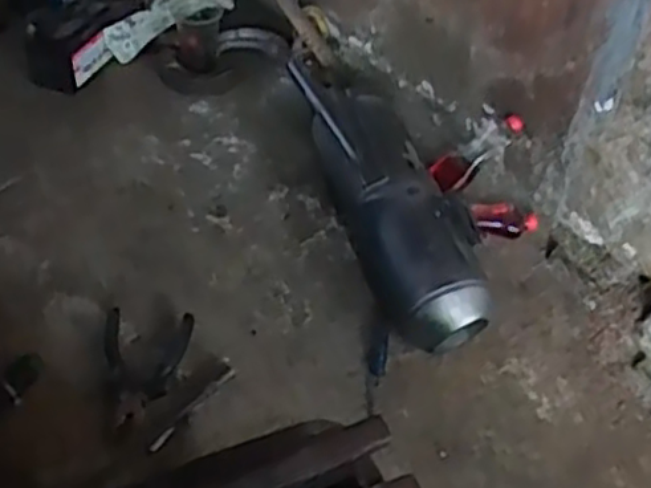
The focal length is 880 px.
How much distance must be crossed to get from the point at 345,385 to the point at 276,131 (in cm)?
37.6

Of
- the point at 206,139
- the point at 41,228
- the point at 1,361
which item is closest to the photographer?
the point at 1,361

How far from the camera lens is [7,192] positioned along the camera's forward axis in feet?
3.360

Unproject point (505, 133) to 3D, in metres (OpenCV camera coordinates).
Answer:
(0.227, -0.139, 1.106)

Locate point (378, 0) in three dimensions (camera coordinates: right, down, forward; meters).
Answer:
(0.072, -0.332, 1.195)

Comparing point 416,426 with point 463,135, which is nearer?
point 416,426

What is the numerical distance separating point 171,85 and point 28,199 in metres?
0.284

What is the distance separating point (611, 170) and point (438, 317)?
29.7 centimetres

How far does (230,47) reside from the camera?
1.249 metres

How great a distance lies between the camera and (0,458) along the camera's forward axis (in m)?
0.835

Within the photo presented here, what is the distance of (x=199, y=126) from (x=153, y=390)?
0.395 m

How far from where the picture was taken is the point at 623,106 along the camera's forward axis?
38.27 inches

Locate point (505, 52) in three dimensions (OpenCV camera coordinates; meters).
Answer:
(0.221, -0.234, 1.076)

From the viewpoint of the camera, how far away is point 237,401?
910 millimetres

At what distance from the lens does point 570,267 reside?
1076 mm

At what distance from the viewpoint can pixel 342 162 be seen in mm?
1027

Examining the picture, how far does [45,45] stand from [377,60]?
0.448 m

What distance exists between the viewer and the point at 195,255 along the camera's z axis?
1.015m

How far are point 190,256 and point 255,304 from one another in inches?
3.79

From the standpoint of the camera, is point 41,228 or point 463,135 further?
point 463,135

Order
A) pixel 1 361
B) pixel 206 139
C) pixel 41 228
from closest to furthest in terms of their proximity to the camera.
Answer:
pixel 1 361, pixel 41 228, pixel 206 139

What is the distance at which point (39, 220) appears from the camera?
1015 millimetres
